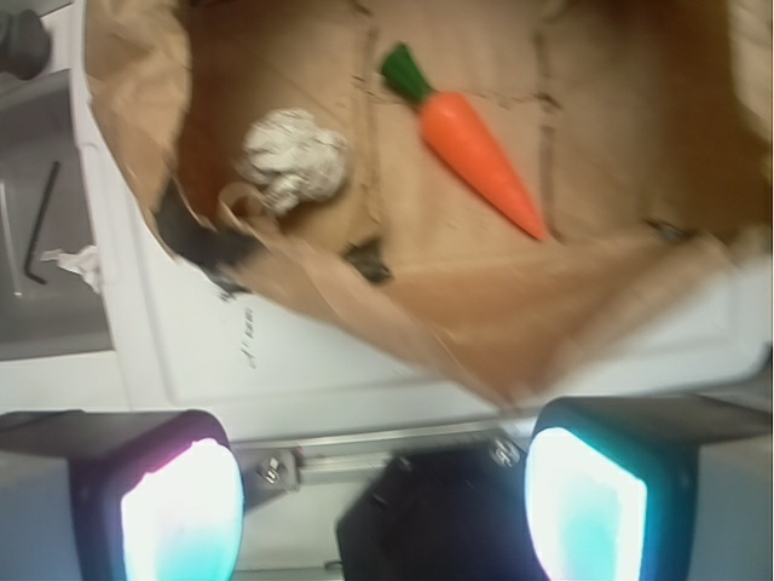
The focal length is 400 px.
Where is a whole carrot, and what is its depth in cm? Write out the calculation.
Location: (478, 145)
Opposite edges: (390, 51), (541, 240)
Span in pixels = sqrt((541 - 390)**2 + (240 - 51)**2) = 242 px
Real span ~ 13.1 cm
Distance from the camera = focal length * real span / span in pixels = 400 * 13.1 / 242 = 21.7 cm
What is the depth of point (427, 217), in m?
0.22
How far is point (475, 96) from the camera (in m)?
0.21
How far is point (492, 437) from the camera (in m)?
0.24
